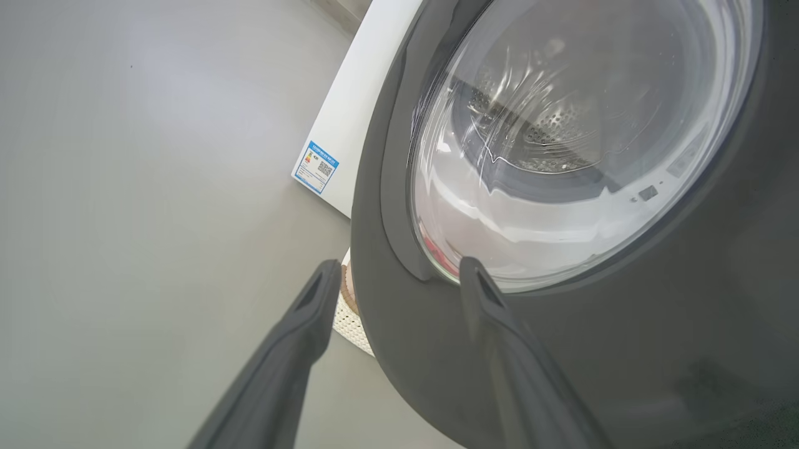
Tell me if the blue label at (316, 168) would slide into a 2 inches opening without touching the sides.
No
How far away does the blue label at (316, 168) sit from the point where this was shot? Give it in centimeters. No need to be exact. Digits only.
66
